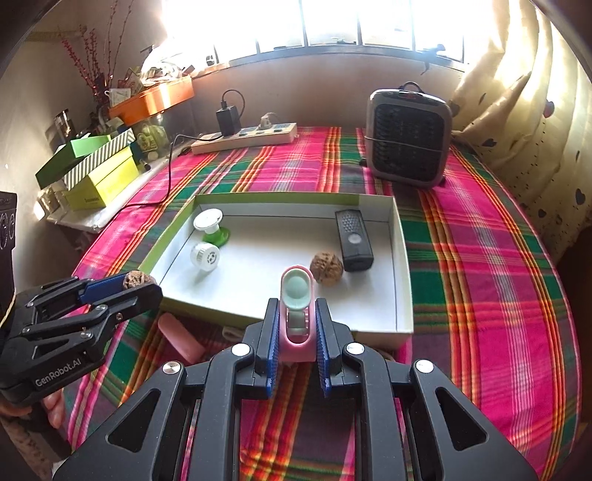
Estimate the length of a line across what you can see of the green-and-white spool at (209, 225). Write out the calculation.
True size ~ 4.4 cm
Opposite edges: (204, 210), (218, 247)
Size in the image = sqrt((218 - 204)**2 + (247 - 210)**2) = 40 px
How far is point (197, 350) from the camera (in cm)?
15.1
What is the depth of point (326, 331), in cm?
8.9
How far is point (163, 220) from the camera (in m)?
0.31
